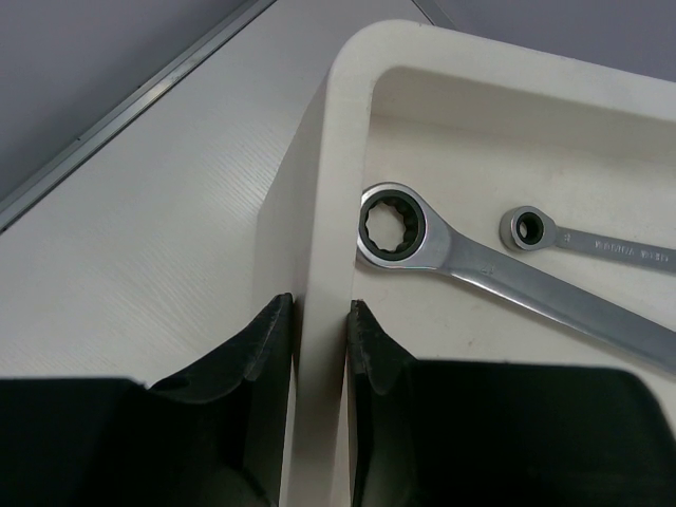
(1) How far off is the shallow tray near <349, 74> from whoever took this picture?
A) 51 cm
B) 12 cm
C) 25 cm
Solution: B
(2) Between pixel <15, 325> and pixel <29, 59>, which is at greater depth?
A) pixel <15, 325>
B) pixel <29, 59>
Solution: A
(3) Let me know the depth of pixel <619, 192>.
A) 18 cm
B) 11 cm
C) 52 cm
D) 31 cm
Solution: A
(4) I need the depth offset of pixel <223, 163> relative to pixel <674, 340>, please.
A) 13 cm
B) 20 cm
Solution: B
(5) Does the camera see pixel <540, 238> at a greater distance than pixel <191, 321>?
A) No
B) Yes
Solution: A
(6) How far from the shallow tray near <349, 74> is pixel <191, 321>?
A) 30 cm
B) 44 cm
Solution: A
(7) Tell me the distance between pixel <674, 340> and pixel <29, 59>.
A) 21 cm
B) 11 cm
C) 40 cm
Solution: C
